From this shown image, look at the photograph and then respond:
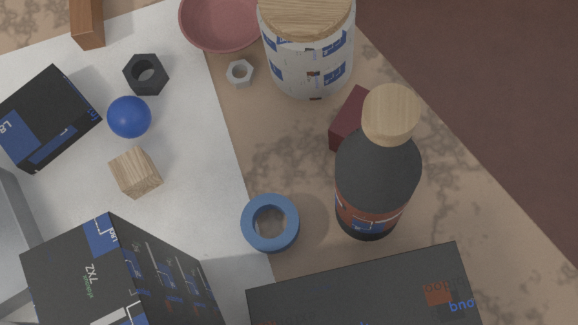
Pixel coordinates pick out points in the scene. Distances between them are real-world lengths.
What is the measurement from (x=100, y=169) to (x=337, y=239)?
0.810ft

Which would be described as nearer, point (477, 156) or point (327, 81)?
point (327, 81)

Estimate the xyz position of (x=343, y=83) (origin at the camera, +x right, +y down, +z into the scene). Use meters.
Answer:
(0.055, -0.079, 0.524)

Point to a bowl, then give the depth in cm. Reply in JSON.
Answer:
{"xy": [219, 24], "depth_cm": 56.2}

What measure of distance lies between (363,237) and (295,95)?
0.16m

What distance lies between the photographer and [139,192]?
0.50 meters

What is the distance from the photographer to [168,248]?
39.0cm

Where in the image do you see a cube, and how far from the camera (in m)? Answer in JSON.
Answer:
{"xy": [135, 172], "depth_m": 0.485}

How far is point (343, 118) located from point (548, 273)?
22.6 cm

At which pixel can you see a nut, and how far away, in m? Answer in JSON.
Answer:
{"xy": [140, 66], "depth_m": 0.547}

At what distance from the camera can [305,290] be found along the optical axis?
0.41 m

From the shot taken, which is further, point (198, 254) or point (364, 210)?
point (198, 254)

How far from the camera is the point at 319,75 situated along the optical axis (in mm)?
478

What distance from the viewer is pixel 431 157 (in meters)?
0.50

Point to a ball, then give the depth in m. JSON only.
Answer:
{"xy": [128, 117], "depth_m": 0.496}

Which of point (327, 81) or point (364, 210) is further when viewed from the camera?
point (327, 81)

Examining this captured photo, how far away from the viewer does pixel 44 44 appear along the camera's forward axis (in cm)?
57.8

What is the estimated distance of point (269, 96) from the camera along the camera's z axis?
537mm

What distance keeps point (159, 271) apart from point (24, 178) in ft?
0.89

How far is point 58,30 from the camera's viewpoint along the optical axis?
0.59m

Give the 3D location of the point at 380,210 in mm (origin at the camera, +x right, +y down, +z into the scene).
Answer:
(64, 34, 364)
